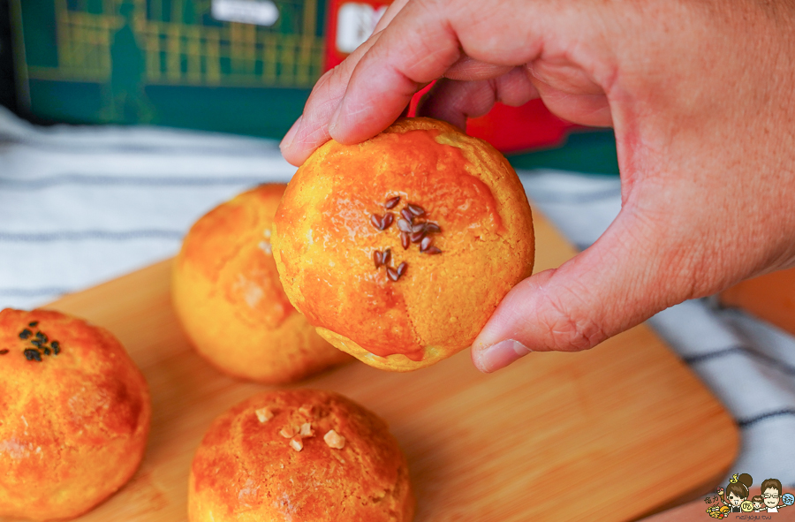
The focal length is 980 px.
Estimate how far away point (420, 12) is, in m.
0.237
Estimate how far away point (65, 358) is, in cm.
28.1
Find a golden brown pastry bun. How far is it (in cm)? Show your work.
Position in the image: (403, 241)
Endpoints: (284, 291), (523, 192)
Apparent span = √((523 − 284)² + (291 − 192)²) = 259 px
Actual span ≈ 6.1 cm
Depth = focal length × actual span ÷ apparent span = 980 × 6.1 ÷ 259 = 23.1 cm
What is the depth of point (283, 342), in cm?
31.6
